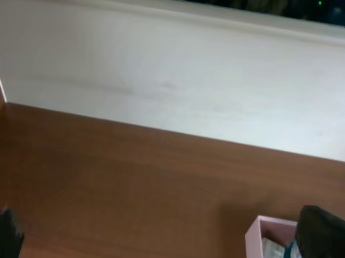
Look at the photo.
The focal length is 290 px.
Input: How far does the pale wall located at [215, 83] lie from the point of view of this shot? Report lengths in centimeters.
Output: about 78.8 centimeters
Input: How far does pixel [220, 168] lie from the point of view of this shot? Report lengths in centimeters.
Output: about 84.2 centimeters
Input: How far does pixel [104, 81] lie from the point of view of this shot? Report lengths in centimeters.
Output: about 82.9 centimeters
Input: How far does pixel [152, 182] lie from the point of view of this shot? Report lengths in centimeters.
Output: about 77.8 centimeters
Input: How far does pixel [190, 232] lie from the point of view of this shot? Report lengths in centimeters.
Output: about 69.3 centimeters
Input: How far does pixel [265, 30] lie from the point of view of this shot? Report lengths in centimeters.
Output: about 67.4 centimeters
